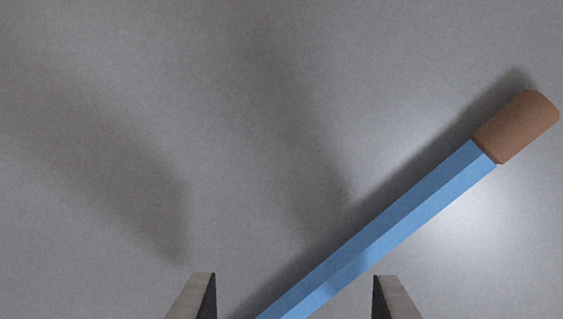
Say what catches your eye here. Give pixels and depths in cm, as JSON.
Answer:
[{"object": "pencil", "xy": [410, 211], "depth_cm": 9.0}]

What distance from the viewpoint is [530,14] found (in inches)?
3.17

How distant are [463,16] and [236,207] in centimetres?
6.1

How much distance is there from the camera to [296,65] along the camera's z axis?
0.086 meters

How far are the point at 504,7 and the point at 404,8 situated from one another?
0.059 ft

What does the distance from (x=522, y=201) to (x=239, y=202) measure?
2.44 inches

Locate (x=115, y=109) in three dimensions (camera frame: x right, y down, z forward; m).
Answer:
(-0.034, -0.010, 0.091)

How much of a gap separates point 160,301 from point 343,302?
1.80 inches

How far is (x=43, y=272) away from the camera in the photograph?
11.0 cm

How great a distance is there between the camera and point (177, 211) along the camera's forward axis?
10.1 centimetres

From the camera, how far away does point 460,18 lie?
8.1cm

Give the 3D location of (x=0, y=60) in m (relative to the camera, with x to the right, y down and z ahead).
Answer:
(-0.056, -0.020, 0.087)

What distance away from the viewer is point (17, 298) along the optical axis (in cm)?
11.3

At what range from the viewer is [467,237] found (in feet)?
0.332

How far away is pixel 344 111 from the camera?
0.090 m
